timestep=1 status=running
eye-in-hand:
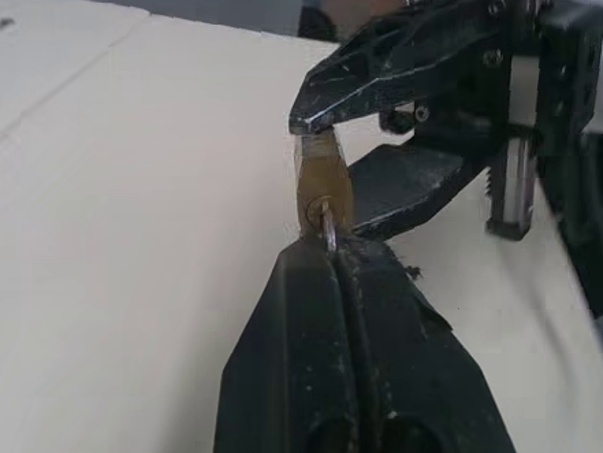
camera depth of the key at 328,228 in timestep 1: 10 cm
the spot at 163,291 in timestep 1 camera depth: 27 cm
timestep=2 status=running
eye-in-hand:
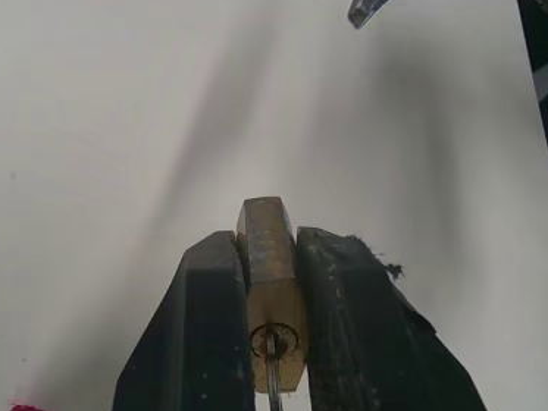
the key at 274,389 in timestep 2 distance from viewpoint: 9 cm
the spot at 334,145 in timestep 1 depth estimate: 11 cm
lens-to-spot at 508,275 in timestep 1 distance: 31 cm
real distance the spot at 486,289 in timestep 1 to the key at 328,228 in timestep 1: 22 cm
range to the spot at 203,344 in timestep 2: 7 cm
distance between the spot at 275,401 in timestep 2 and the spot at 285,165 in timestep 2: 12 cm
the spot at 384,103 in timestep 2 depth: 25 cm
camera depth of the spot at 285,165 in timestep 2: 20 cm
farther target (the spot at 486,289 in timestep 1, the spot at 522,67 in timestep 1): the spot at 486,289 in timestep 1
